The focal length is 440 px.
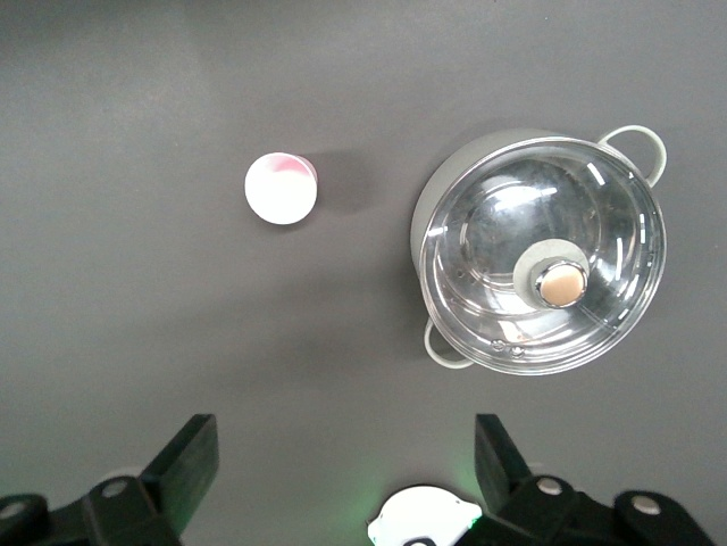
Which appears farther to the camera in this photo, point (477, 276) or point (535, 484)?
point (477, 276)

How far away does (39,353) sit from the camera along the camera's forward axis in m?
0.64

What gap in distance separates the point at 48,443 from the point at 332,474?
45.6 centimetres

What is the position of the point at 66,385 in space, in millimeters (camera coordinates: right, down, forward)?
(-453, 167, 658)

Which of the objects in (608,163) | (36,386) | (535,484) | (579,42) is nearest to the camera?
(535,484)

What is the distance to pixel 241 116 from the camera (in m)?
0.52

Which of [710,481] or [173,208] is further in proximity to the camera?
[710,481]

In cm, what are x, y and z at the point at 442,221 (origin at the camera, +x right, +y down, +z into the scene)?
(7.4, -5.2, 43.1)

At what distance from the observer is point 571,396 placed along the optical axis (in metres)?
0.64

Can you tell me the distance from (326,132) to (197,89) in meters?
0.16

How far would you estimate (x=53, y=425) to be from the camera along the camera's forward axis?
68.3 centimetres

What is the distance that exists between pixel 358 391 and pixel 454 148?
0.36 metres

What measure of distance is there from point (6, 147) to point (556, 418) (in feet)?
2.71

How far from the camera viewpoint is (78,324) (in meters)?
0.62

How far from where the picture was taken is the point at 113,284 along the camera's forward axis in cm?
60.1

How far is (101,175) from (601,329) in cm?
61.8

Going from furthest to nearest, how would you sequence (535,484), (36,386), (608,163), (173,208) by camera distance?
(36,386), (173,208), (608,163), (535,484)

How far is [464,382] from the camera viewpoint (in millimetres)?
634

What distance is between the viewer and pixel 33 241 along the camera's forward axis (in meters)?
0.58

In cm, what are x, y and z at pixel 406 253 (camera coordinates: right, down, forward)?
(5.1, -2.8, 57.4)

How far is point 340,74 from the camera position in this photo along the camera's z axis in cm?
50.6

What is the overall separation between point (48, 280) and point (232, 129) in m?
0.34

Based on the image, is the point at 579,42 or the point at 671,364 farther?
the point at 671,364
